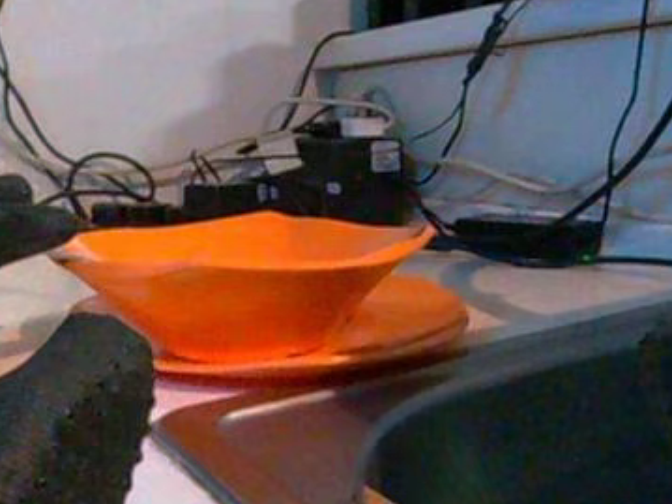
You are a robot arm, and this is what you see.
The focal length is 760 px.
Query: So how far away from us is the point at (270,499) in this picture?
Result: About 237 millimeters.
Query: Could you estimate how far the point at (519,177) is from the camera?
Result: About 744 millimeters.
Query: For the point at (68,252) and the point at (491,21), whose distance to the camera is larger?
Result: The point at (491,21).
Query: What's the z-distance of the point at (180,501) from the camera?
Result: About 250 millimeters.
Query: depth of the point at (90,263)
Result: About 338 millimeters.
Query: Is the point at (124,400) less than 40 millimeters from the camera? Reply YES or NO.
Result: NO.
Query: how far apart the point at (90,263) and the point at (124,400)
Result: About 266 millimeters.
